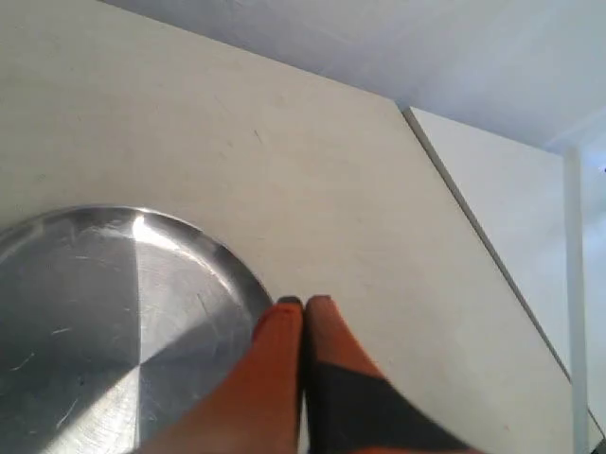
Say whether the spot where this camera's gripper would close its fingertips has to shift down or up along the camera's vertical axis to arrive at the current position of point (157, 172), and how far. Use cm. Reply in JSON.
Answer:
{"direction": "up", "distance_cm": 6.3}

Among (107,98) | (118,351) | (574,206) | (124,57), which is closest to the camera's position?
(118,351)

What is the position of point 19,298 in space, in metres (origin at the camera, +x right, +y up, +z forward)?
(-0.181, -0.059, 0.301)

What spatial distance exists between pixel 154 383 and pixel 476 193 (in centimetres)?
73.1

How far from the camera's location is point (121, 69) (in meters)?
0.498

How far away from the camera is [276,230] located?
1.621ft

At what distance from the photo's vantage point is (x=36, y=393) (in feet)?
0.906

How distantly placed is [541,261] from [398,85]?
465 millimetres

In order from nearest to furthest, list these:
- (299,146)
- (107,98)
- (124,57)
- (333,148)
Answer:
(107,98), (124,57), (299,146), (333,148)

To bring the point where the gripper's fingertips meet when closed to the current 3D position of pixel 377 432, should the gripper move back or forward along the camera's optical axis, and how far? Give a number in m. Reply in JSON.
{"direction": "back", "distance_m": 0.056}

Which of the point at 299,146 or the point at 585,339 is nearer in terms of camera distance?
the point at 299,146

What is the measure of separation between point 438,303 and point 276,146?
293 millimetres

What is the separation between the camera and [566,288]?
2.958 ft

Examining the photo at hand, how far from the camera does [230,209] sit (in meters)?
0.471

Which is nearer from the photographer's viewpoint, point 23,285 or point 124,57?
point 23,285

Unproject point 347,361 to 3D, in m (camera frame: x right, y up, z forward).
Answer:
(0.008, -0.028, 0.085)

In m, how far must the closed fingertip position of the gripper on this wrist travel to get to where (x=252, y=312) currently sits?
0.299

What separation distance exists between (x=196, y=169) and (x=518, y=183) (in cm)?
86.0

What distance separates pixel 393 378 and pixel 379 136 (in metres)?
0.447

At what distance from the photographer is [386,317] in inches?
20.66

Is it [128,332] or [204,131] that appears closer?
[128,332]

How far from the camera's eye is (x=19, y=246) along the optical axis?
1.048ft

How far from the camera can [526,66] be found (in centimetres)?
112.1

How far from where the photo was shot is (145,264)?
370 millimetres

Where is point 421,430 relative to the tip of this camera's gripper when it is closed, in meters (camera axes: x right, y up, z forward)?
(0.015, 0.001, -0.055)

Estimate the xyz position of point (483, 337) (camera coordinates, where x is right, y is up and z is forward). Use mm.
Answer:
(243, -176, 629)

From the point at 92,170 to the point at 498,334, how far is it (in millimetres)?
564
